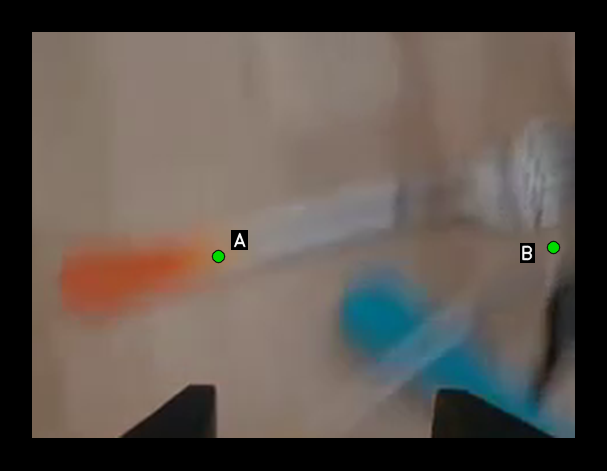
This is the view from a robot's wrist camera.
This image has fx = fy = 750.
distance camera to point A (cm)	20.9
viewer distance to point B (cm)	21.5
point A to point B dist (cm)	9.5
